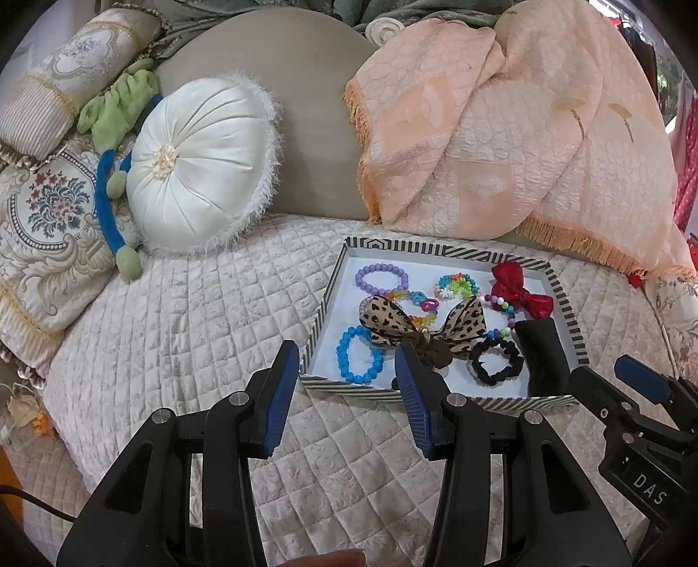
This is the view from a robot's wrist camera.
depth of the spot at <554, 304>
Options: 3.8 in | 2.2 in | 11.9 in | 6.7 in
11.9 in
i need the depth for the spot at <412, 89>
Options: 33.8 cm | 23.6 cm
33.8 cm
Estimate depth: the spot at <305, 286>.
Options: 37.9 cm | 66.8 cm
37.9 cm
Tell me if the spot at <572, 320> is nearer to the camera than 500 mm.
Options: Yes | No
Yes
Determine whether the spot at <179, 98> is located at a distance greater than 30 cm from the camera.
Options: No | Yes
Yes
